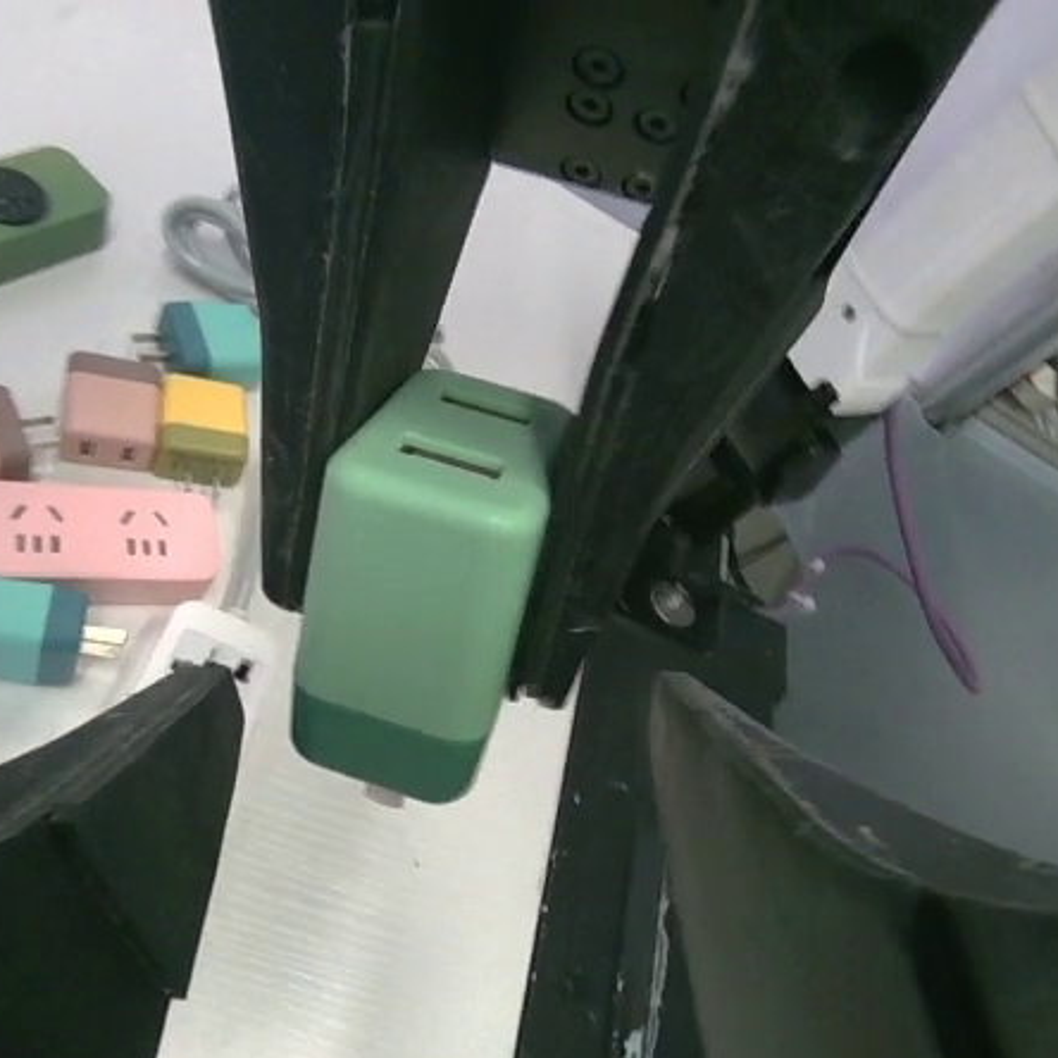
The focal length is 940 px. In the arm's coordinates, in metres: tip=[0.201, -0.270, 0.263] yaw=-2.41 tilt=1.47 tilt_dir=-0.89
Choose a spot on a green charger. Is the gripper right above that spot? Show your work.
Green charger: at (437, 494)
Spot straight below the gripper: (441, 682)
Error right in the image ≈ -0.024 m
Error up in the image ≈ -0.006 m (measured in the arm's xy plane; from this camera angle, the point appears above the landing spot)
Image right, in the arm's axes = (cos(yaw), sin(yaw)) = (cos(-2.41), sin(-2.41)) = (-0.744, -0.668)
Image up, in the arm's axes = (-sin(yaw), cos(yaw)) = (0.668, -0.744)
Move = error right × image right + error up × image up = -0.024 × (-0.744, -0.668) + (-0.006) × (0.668, -0.744) = (0.014, 0.020) m
Target = tip + move = (0.201, -0.270) + (0.014, 0.020) = (0.215, -0.250) m
Length of the move = √(0.014² + 0.020²) = 0.024 m
Lined up (within 0.02 m)? 0.024 ≥ 0.02, so no
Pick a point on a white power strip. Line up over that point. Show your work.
White power strip: at (203, 632)
Spot straight below the gripper: (441, 682)
Error right in the image ≈ -0.010 m
Error up in the image ≈ 0.118 m
Image right, in the arm's axes = (cos(yaw), sin(yaw)) = (cos(-2.41), sin(-2.41)) = (-0.744, -0.668)
Image up, in the arm's axes = (-sin(yaw), cos(yaw)) = (0.668, -0.744)
Move = error right × image right + error up × image up = -0.010 × (-0.744, -0.668) + 0.118 × (0.668, -0.744) = (0.086, -0.081) m
Target = tip + move = (0.201, -0.270) + (0.086, -0.081) = (0.287, -0.351) m
Length of the move = √(0.086² + (-0.081)²) = 0.118 m
Already lined up (within 0.02 m)? 0.118 ≥ 0.02, so no
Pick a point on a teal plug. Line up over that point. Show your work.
Teal plug: at (13, 630)
Spot straight below the gripper: (441, 682)
Error right in the image ≈ -0.077 m
Error up in the image ≈ 0.096 m
Image right, in the arm's axes = (cos(yaw), sin(yaw)) = (cos(-2.41), sin(-2.41)) = (-0.744, -0.668)
Image up, in the arm's axes = (-sin(yaw), cos(yaw)) = (0.668, -0.744)
Move = error right × image right + error up × image up = -0.077 × (-0.744, -0.668) + 0.096 × (0.668, -0.744) = (0.121, -0.020) m
Target = tip + move = (0.201, -0.270) + (0.121, -0.020) = (0.322, -0.290) m
Length of the move = √(0.121² + (-0.020)²) = 0.123 m
Already lined up (within 0.02 m)? 0.123 ≥ 0.02, so no
